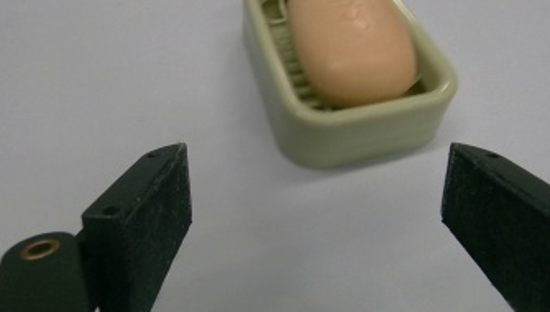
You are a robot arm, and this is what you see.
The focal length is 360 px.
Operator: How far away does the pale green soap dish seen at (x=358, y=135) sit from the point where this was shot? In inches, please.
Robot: 6.2 in from the camera.
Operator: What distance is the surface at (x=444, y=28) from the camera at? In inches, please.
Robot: Its depth is about 9.3 in.
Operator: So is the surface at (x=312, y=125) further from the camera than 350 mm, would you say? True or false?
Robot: false
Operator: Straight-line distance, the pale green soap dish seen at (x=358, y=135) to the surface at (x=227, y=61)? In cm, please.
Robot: It's about 10.1 cm.
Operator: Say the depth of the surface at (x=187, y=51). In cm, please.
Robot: Estimated at 22.2 cm.
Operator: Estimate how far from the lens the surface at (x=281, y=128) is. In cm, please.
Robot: Looks like 17.1 cm.
